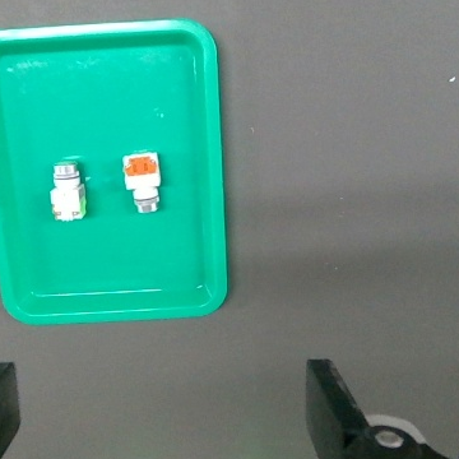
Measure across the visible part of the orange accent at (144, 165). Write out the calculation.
Physical size ≈ 3.5 cm
Opposite edges: (125, 165), (157, 165)
Size in pixels = 157 - 125 = 32 px
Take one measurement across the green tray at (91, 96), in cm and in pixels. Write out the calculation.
Physical size ≈ 33.1 cm
Opposite edges: (87, 24), (105, 320)
Size in pixels = sqrt((105 - 87)^2 + (320 - 24)^2) = 297 px
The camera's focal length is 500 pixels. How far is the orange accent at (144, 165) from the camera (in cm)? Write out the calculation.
Distance from the camera = focal length * physical size / size in pixels = 500 * 3.5 / 32 = 54.7 cm
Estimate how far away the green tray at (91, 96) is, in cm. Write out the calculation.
Distance from the camera = focal length * physical size / size in pixels = 500 * 33.1 / 297 = 55.7 cm
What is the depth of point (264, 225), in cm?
58.4
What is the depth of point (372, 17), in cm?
52.7
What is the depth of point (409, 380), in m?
0.638
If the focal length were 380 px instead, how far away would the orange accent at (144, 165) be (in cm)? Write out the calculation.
Distance from the camera = focal length * physical size / size in pixels = 380 * 3.5 / 32 = 41.6 cm
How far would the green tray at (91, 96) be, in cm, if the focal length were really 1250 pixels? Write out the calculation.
Distance from the camera = focal length * physical size / size in pixels = 1250 * 33.1 / 297 = 139.3 cm
